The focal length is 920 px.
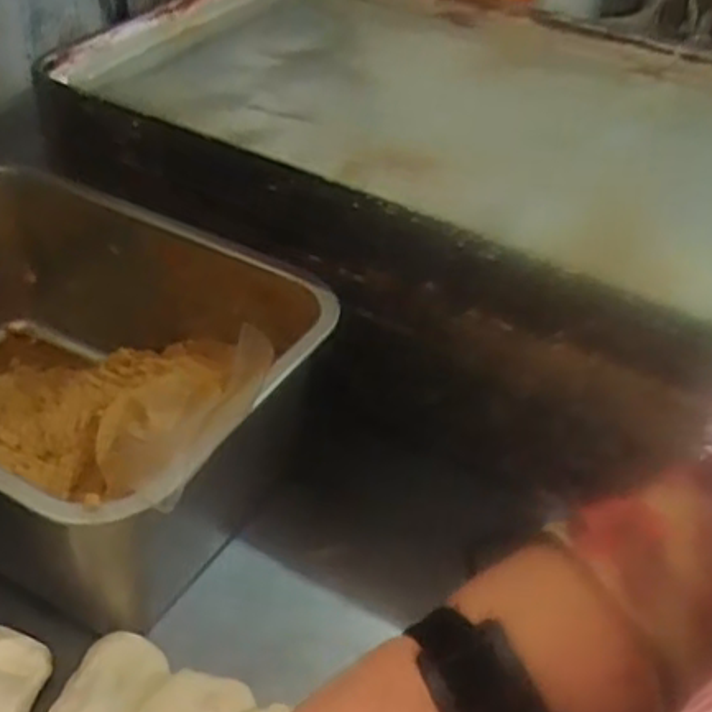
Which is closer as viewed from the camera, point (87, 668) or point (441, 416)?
point (87, 668)

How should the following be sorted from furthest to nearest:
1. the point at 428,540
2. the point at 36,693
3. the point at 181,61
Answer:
the point at 181,61
the point at 428,540
the point at 36,693

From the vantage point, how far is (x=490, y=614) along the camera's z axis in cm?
36.1

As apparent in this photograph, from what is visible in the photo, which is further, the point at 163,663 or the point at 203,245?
the point at 203,245

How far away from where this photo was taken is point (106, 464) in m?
0.54

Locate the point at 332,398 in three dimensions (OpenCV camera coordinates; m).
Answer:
(-0.018, 0.033, 0.707)

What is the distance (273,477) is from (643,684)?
422 mm

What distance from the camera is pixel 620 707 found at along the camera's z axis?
34.9cm

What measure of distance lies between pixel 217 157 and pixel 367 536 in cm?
32.2

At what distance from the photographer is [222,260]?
653 mm

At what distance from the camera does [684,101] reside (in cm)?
84.5

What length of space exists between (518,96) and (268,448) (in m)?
0.45

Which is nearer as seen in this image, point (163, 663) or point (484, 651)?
point (484, 651)

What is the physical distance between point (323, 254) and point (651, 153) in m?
0.34

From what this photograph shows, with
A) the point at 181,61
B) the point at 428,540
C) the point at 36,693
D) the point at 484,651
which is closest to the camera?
the point at 484,651

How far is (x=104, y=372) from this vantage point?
65.0cm

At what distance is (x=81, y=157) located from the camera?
72.2 centimetres

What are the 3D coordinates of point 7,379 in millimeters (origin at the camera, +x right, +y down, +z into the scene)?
(-284, 19, 729)

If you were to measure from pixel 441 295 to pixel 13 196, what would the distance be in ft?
1.13

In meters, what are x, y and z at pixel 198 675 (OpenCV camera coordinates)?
(-0.092, 0.186, 0.522)

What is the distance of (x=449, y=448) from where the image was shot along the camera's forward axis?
0.73 metres

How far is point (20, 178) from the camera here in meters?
0.69

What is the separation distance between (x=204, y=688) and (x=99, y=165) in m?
0.41
